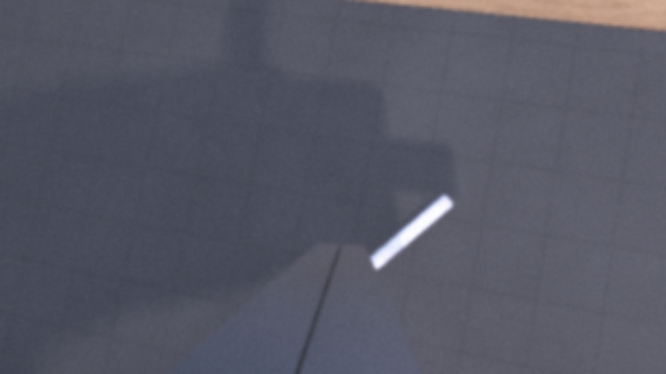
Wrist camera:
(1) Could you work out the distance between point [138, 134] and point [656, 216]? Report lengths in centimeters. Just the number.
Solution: 21.2
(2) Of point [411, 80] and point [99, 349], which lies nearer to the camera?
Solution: point [411, 80]
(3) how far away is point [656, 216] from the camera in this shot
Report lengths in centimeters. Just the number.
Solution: 16.9
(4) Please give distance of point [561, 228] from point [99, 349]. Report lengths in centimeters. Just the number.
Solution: 19.5
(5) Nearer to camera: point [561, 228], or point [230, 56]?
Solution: point [561, 228]
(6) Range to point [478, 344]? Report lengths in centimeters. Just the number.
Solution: 18.8
